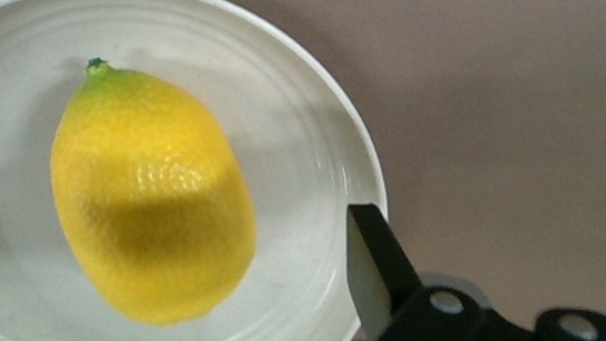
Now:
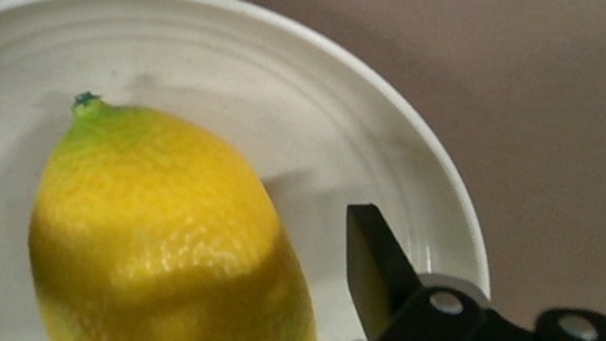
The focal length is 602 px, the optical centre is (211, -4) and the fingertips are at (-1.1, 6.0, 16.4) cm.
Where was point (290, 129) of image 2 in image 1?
[248, 94]
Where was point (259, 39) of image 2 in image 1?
[228, 26]
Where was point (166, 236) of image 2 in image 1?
[153, 157]
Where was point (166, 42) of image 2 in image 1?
[157, 24]
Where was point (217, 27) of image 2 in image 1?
[196, 15]
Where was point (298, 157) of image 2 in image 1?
[253, 115]
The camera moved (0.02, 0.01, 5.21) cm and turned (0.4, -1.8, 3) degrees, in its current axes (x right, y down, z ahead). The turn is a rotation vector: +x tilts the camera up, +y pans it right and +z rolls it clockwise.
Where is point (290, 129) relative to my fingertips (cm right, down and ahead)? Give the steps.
In image 1: (248, 94)
Lens distortion: small
With the camera's turn undone = (248, 94) rotated by (-0.4, 1.8, -3) degrees = (272, 96)
Parallax in y = 96 - 129 = -33 px
Pixels from centre = 96 - (-4) = 100 px
Depth = (focal length · move down - pixels from centre · move ahead) / parallax = (602 · 0.01 - 100 · 5.21) / (-33) = (6.02 - 521) / (-33) = -514.98 / (-33) = 15.6 cm
Right of the camera = (x - centre x) · depth / focal length = (290 - 211) · 15.6 / 602 = 2.0 cm
Down from the camera = (y - centre y) · depth / focal length = (129 - (-4)) · 15.6 / 602 = 3.4 cm
Offset = (right, down, depth) - fingertips = (2.0, 3.4, 15.6) - (-1.1, 6.0, 16.4) = (3.1, -2.6, -0.8) cm
Between the fingers? no
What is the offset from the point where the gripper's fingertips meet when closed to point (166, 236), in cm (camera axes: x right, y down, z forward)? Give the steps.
In image 1: (153, 157)
Lens distortion: small
With the camera's turn undone = (153, 157) rotated by (-0.4, 1.8, -3) degrees = (181, 163)
Parallax in y = 163 - 236 = -73 px
Pixels from centre = 163 - (-4) = 167 px
Depth = (focal length · move down - pixels from centre · move ahead) / parallax = (602 · 0.01 - 167 · 5.21) / (-73) = (6.02 - 870.07) / (-73) = -864.05 / (-73) = 11.8 cm
Right of the camera = (x - centre x) · depth / focal length = (166 - 211) · 11.8 / 602 = -0.9 cm
Down from the camera = (y - centre y) · depth / focal length = (236 - (-4)) · 11.8 / 602 = 4.7 cm
Offset = (right, down, depth) - fingertips = (-0.9, 4.7, 11.8) - (-1.1, 6.0, 16.4) = (0.2, -1.3, -4.6) cm
Between the fingers? maybe
